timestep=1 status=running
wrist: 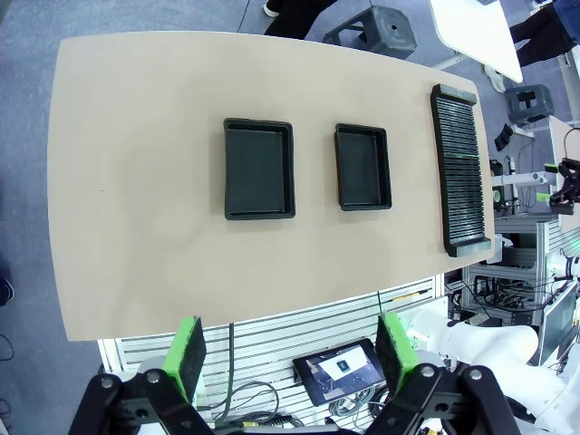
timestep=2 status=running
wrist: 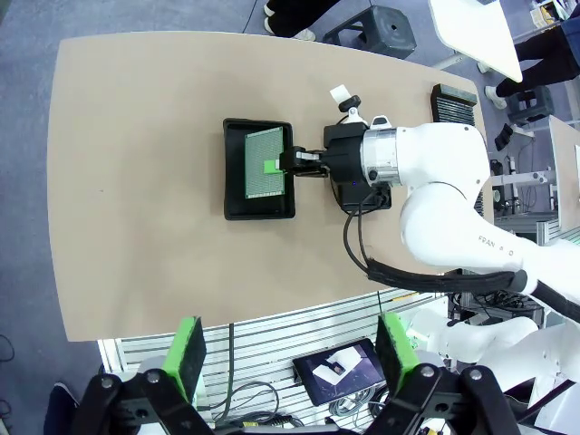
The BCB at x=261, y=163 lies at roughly 22.2 in from the camera.
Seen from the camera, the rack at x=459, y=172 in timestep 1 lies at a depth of 33.0 in.
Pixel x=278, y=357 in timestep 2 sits 31.6 in from the camera.
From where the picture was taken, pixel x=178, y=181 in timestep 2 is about 22.7 in away.
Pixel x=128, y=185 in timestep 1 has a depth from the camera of 21.2 in.
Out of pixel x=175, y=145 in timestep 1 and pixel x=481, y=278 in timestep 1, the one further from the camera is pixel x=481, y=278 in timestep 1.
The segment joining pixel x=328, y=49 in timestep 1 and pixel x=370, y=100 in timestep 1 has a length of 6.3 in.
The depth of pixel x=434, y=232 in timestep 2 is 14.7 in.
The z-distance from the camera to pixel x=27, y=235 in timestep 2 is 44.0 in.
